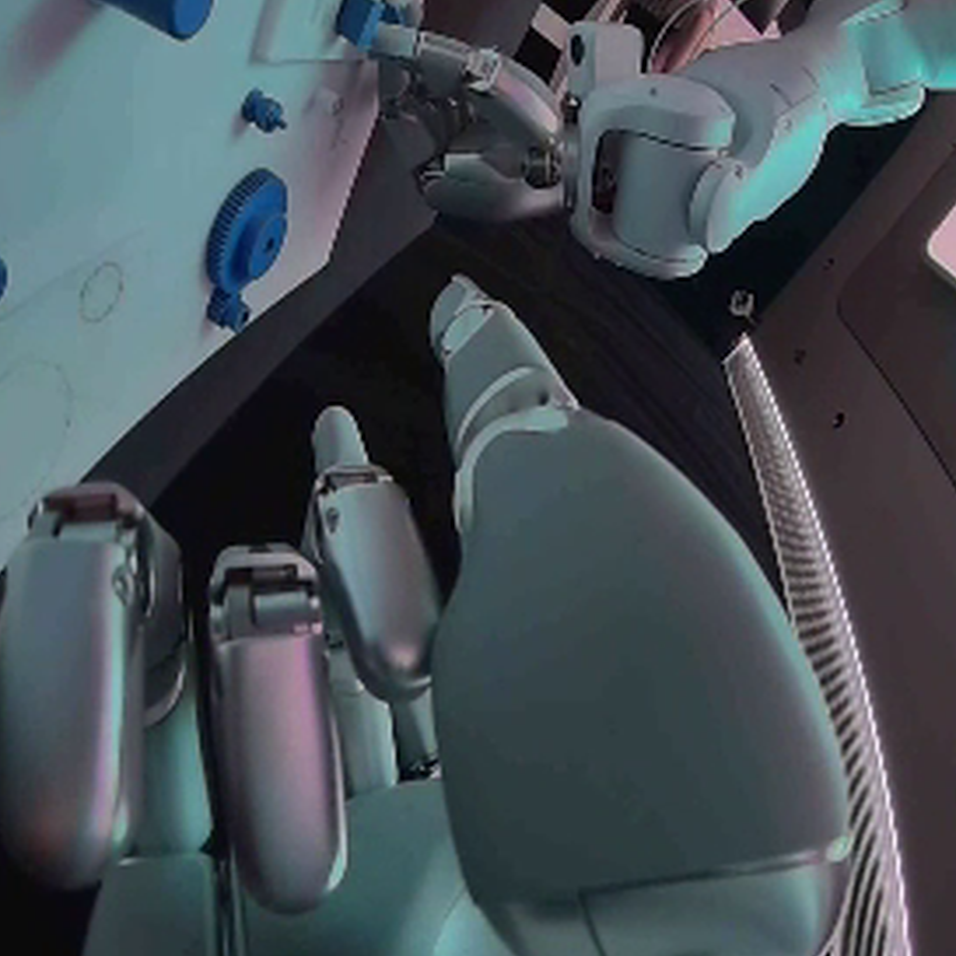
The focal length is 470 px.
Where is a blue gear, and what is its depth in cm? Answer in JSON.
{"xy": [246, 236], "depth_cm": 22.0}
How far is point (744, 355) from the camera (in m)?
2.49
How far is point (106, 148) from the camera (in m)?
0.12
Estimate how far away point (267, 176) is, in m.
0.22
